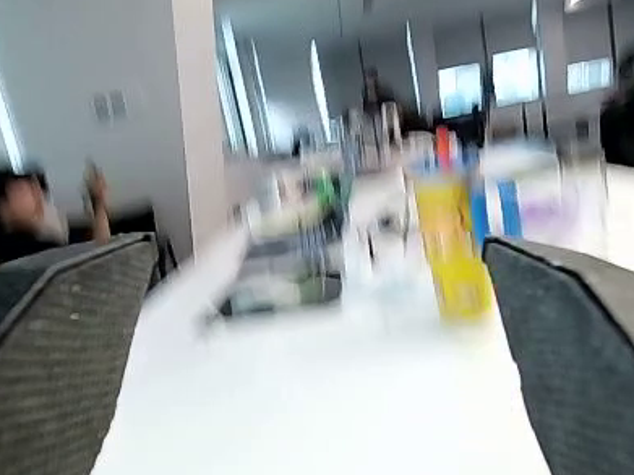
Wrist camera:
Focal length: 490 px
Input: how far the surface at (55, 433) from the surface at (218, 323)
Roughly is fine.
Output: Roughly 29 inches in a straight line.
Input: which of the surface at (458, 252) and the surface at (550, 386) does the camera see from farther away
Output: The surface at (458, 252), by depth.
Input: I'm wondering how far the surface at (550, 386) is from the surface at (120, 378). Roughly is fine.
Output: ~3 inches
Input: the depth at the surface at (120, 378)? Roughly is fine.
Output: Close to 3 inches.
Input: How far is the surface at (55, 433) from where the picture was taken? Roughly is fine.
Output: Roughly 3 inches.
Input: I'd like to know which is nearer the camera: the surface at (218, 323) or the surface at (370, 472).
Output: The surface at (370, 472) is nearer.
